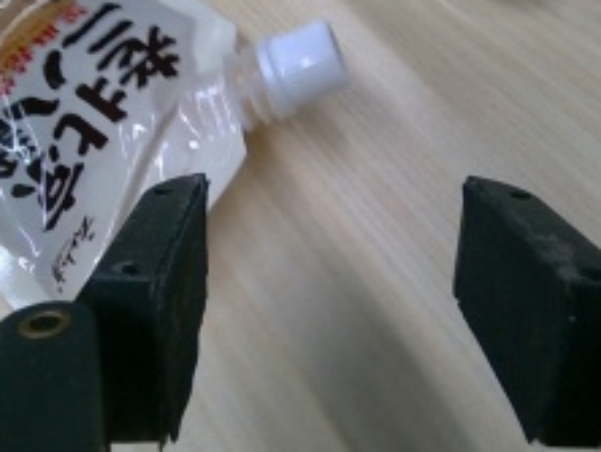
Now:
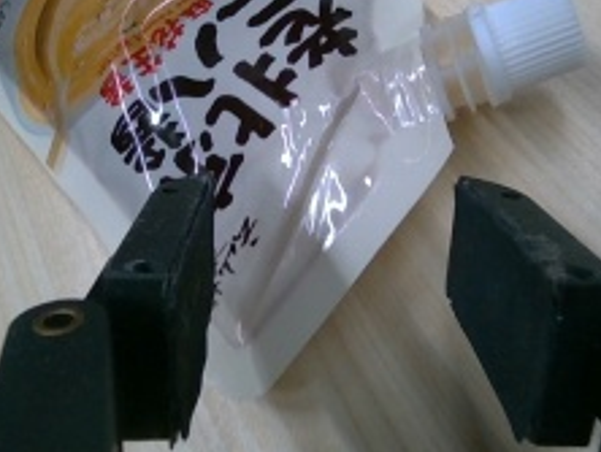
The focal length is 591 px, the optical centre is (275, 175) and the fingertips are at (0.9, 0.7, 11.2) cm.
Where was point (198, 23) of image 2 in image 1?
[46, 49]
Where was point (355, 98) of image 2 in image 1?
[174, 115]
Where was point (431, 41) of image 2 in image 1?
[234, 66]
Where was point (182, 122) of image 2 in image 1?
[32, 137]
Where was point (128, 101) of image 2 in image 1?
out of view
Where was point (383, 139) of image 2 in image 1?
[195, 149]
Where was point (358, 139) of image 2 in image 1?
[176, 149]
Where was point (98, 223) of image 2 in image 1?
out of view
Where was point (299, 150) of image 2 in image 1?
[128, 159]
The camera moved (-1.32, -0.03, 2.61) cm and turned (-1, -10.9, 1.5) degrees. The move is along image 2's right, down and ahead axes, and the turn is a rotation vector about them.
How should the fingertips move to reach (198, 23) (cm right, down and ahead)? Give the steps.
Same point in image 1: (46, 49)
Lens distortion: small
With the camera's turn undone = (46, 49) rotated by (1, 10.9, -1.5) degrees = (164, 49)
Shift in x = 164 - 198 = -34 px
Pixels from centre = 164 - 275 = -111 px
Depth = (focal length · move right - pixels from centre · move ahead) / shift = (591 · (-1.32) - (-111) · 2.61) / (-34) = (-780.12 - (-289.71)) / (-34) = -490.41 / (-34) = 14.4 cm
Right of the camera = (x - centre x) · depth / focal length = (198 - 275) · 14.4 / 591 = -1.9 cm
Down from the camera = (y - centre y) · depth / focal length = (23 - 175) · 14.4 / 591 = -3.7 cm
Offset = (right, down, depth) - fingertips = (-1.9, -3.7, 14.4) - (0.9, 0.7, 11.2) = (-2.8, -4.4, 3.2) cm
If I closed now, would that point be between the fingertips? no
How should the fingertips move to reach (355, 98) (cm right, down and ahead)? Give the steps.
Same point in image 1: (174, 115)
Lens distortion: small
With the camera's turn undone = (174, 115) rotated by (1, 10.9, -1.5) degrees = (286, 107)
Shift in x = 286 - 355 = -69 px
Pixels from centre = 286 - 275 = 11 px
Depth = (focal length · move right - pixels from centre · move ahead) / shift = (591 · (-1.32) - 11 · 2.61) / (-69) = (-780.12 - 28.71) / (-69) = -808.83 / (-69) = 11.7 cm
Right of the camera = (x - centre x) · depth / focal length = (355 - 275) · 11.7 / 591 = 1.6 cm
Down from the camera = (y - centre y) · depth / focal length = (98 - 175) · 11.7 / 591 = -1.5 cm
Offset = (right, down, depth) - fingertips = (1.6, -1.5, 11.7) - (0.9, 0.7, 11.2) = (0.7, -2.2, 0.5) cm
If I closed now, would that point be between the fingertips? no
